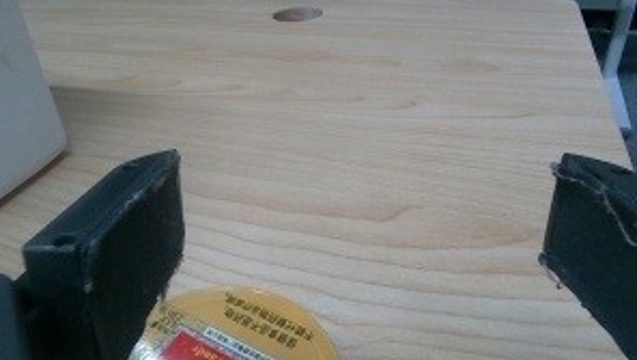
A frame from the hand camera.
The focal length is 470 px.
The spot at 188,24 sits 447 mm from the camera.
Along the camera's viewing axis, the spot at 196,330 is 134 mm out.
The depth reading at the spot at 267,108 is 294 mm.
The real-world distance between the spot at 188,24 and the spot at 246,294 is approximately 371 mm.
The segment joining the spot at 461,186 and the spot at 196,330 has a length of 137 mm.
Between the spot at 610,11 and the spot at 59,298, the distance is 1954 mm.
